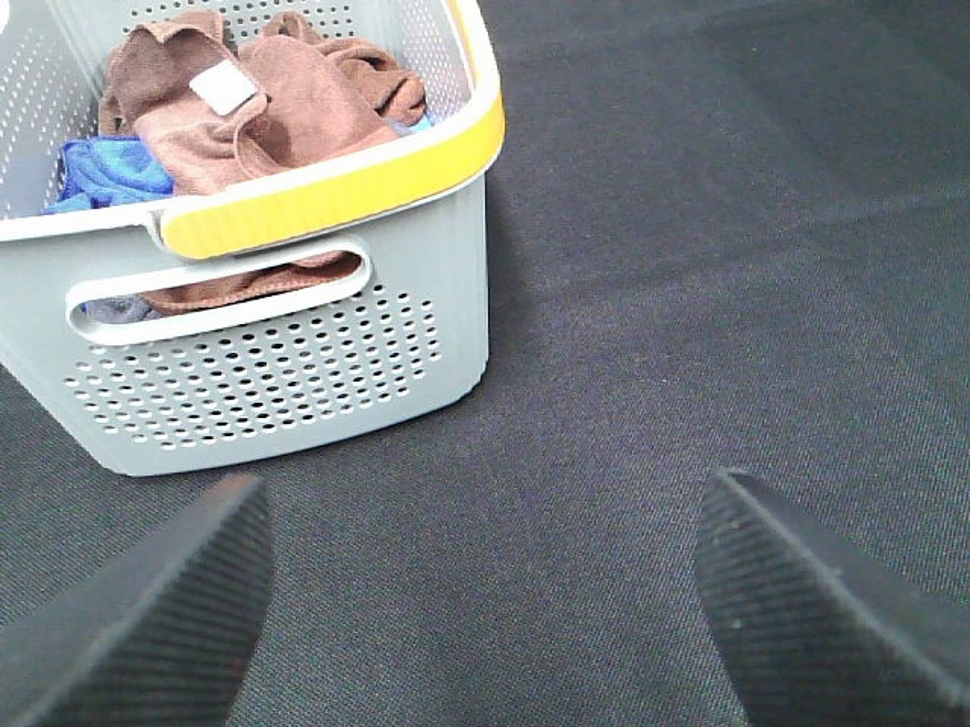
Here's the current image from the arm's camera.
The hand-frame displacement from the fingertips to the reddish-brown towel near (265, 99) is 134 millimetres to the left, 40 millimetres up and 408 millimetres forward.
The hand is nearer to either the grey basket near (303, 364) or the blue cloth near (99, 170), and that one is the grey basket.
